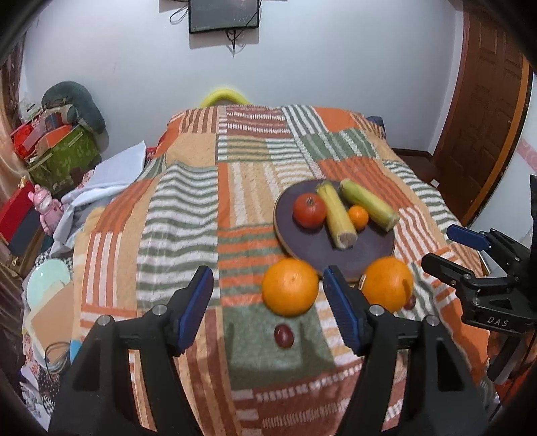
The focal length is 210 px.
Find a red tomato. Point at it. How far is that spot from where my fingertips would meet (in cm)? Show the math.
Where the fingertips would meet: pixel (269, 270), depth ≈ 13.1 cm
Red tomato: pixel (309, 210), depth ≈ 27.3 cm
Forward = object depth - fingertip depth = 27.3 - 13.1 = 14.2 cm
Right of the fingertips ≈ 5.4 cm
Down from the fingertips ≈ -4.3 cm
Total distance = √(forward² + right² + down²) = √(14.2² + 5.4² + (-4.3)²) = 15.8 cm
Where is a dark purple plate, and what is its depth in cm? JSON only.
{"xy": [369, 251], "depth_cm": 27.7}
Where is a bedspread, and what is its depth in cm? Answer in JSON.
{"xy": [188, 207], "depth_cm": 31.4}
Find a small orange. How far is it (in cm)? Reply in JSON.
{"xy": [357, 216], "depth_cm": 28.8}
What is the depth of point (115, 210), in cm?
28.0
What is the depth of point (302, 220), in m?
0.28
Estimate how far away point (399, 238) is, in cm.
29.9
